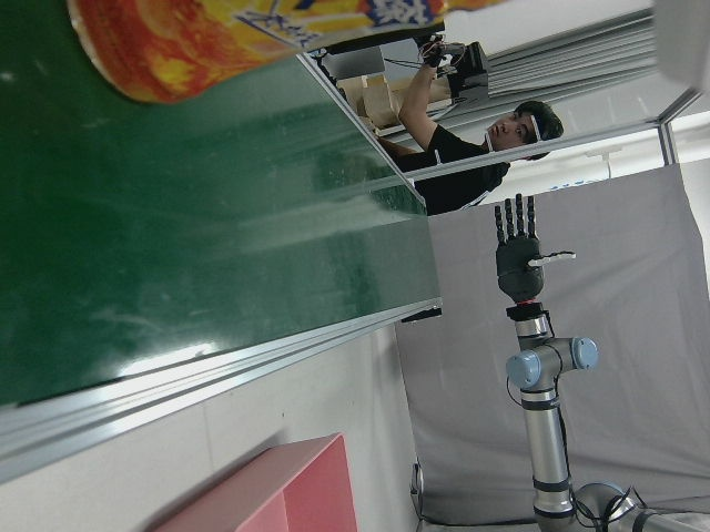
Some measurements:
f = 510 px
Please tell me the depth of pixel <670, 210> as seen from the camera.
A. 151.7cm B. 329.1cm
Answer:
A
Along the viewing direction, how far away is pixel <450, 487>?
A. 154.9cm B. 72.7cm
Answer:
A
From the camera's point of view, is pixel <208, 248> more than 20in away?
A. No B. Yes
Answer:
A
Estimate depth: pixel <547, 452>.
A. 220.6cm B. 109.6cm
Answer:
B
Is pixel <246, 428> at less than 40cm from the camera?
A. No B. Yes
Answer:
A
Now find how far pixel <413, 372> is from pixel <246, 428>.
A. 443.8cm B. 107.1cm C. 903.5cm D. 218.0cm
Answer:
B
